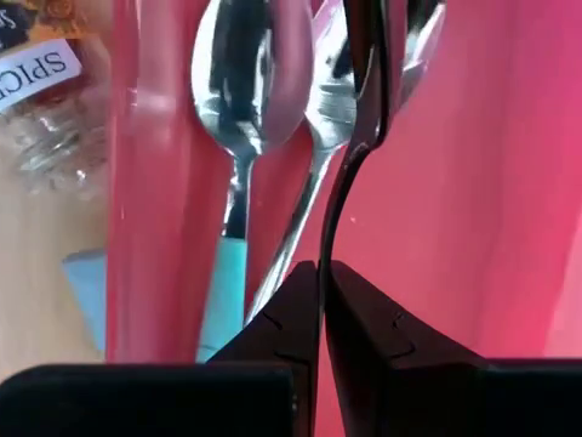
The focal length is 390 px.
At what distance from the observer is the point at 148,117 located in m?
0.125

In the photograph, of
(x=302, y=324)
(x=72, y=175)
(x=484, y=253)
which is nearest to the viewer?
(x=302, y=324)

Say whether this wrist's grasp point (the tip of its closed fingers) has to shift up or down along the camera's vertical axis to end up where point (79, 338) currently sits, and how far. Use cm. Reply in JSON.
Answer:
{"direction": "down", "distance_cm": 2.7}

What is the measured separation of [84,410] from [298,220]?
0.107 meters

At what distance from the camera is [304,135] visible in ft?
0.459

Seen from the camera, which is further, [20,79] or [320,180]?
[320,180]

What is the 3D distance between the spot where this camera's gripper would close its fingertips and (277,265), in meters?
0.034

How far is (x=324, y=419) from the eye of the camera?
173mm

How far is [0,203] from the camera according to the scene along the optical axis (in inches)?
5.16

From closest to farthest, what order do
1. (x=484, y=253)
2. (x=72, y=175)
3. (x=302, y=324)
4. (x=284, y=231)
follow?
(x=302, y=324) < (x=72, y=175) < (x=284, y=231) < (x=484, y=253)

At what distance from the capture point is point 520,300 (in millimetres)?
177

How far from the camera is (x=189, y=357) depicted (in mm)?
147

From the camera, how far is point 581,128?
16.2cm

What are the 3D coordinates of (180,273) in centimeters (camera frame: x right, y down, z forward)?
(-4.0, 2.0, 14.1)

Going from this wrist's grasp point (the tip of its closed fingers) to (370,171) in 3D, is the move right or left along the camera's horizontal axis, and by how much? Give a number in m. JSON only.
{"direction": "right", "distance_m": 0.020}

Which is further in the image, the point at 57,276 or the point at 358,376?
the point at 57,276

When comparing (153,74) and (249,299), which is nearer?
(153,74)

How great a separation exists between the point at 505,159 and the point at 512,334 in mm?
81

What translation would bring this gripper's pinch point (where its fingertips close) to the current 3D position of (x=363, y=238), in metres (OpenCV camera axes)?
(0.018, -0.010, 0.047)

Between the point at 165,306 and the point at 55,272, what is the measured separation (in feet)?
0.134

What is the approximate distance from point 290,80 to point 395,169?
0.056m

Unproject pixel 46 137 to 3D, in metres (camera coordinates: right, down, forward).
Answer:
(-0.059, -0.019, 0.095)

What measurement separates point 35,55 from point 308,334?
0.088 m

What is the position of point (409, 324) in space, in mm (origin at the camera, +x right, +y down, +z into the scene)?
(21, 19, 71)

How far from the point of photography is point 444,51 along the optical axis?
5.75 inches

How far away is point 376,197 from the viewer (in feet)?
0.504

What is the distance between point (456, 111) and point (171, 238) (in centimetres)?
11.7
